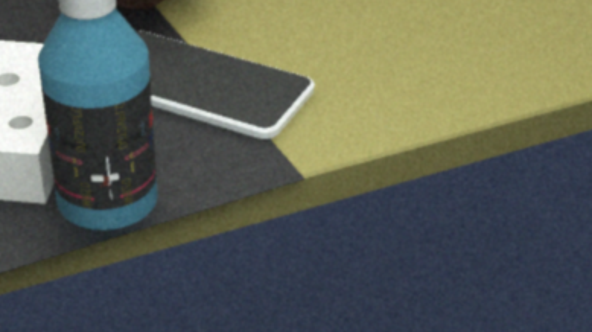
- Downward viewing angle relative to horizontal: 37°
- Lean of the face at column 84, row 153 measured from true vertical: 0°
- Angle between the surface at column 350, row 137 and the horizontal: 0°
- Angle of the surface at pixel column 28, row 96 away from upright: 90°
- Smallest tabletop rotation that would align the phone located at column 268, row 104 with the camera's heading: 66°
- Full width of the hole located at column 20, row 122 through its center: 0.015 m
